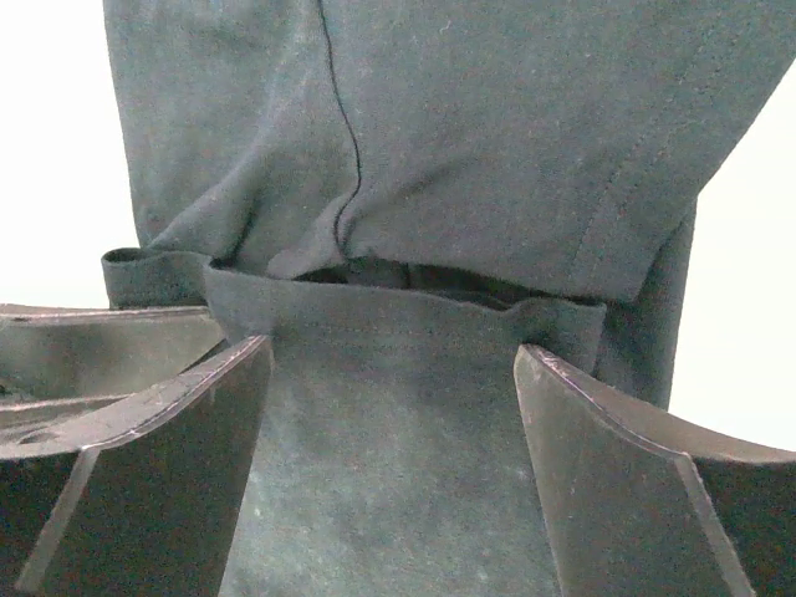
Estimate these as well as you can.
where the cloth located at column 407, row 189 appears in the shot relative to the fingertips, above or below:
above
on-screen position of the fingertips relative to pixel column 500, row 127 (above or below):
below
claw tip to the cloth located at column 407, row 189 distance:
5.2 cm
